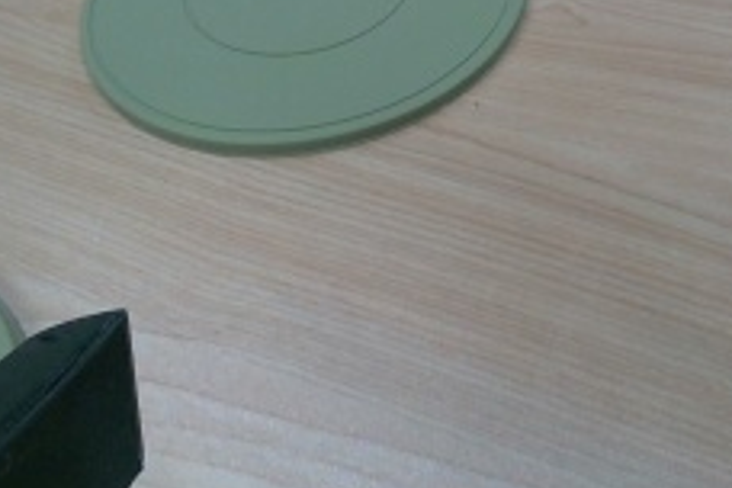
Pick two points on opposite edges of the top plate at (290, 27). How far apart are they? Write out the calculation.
Actual size: about 15.2 cm
Opposite edges: (85, 30), (512, 30)
Size in pixels = 512 - 85 = 427 px
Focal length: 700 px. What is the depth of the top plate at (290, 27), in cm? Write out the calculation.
Distance = focal length * actual size / size in pixels = 700 * 15.2 / 427 = 24.9 cm
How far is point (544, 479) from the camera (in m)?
0.154
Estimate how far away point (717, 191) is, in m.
0.189
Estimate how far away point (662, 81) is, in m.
0.212
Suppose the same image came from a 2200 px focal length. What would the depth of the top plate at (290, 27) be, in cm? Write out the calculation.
Distance = focal length * actual size / size in pixels = 2200 * 15.2 / 427 = 78.3 cm
